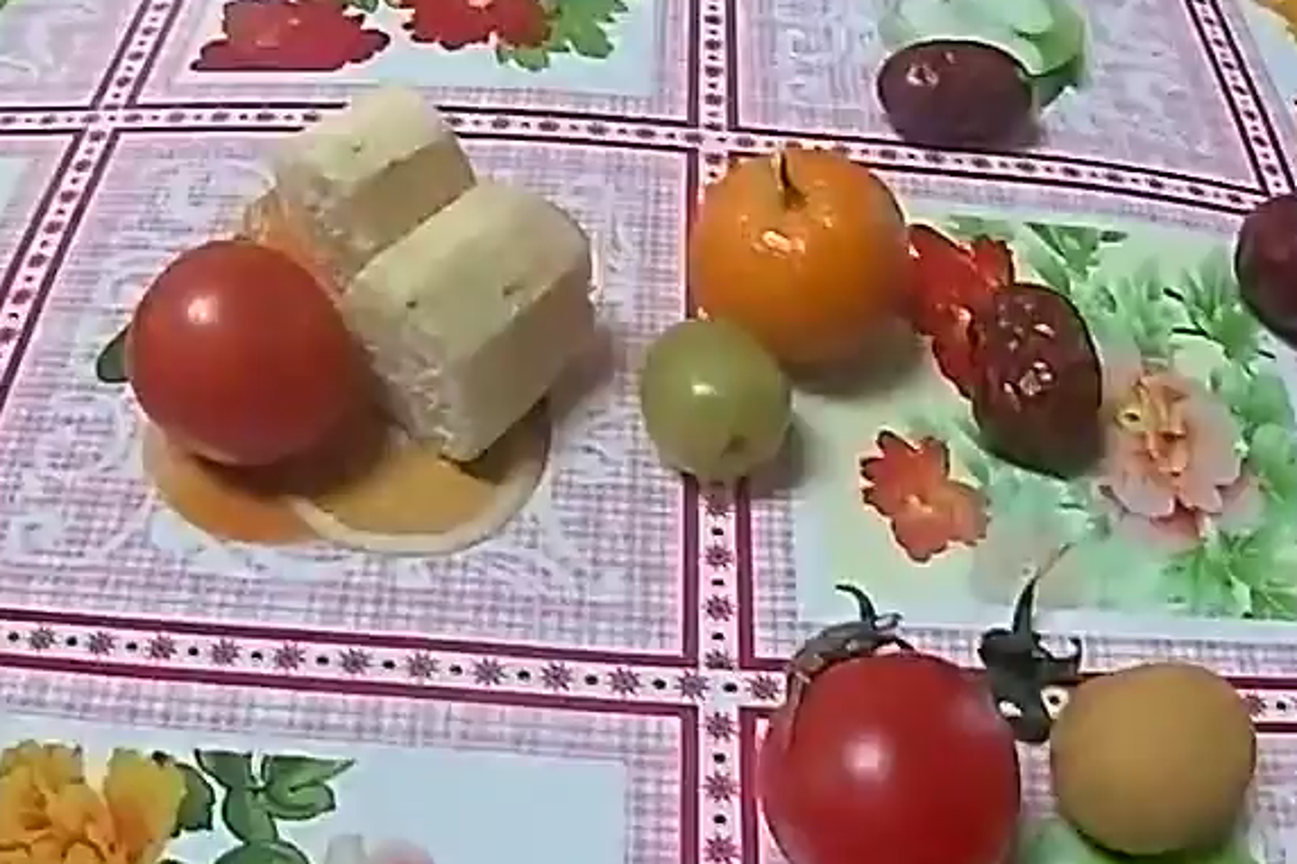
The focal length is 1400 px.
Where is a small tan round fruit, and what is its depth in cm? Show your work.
Location: (1157, 740)
Opposite edges: (1153, 663), (1153, 856)
Span in the image = 856 - 663 = 193 px
Physical span ~ 2.6 cm
Distance from the camera = focal length * physical span / span in the image = 1400 * 2.6 / 193 = 18.9 cm
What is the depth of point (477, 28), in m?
0.278
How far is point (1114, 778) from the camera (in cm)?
17.9
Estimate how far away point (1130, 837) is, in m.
0.180
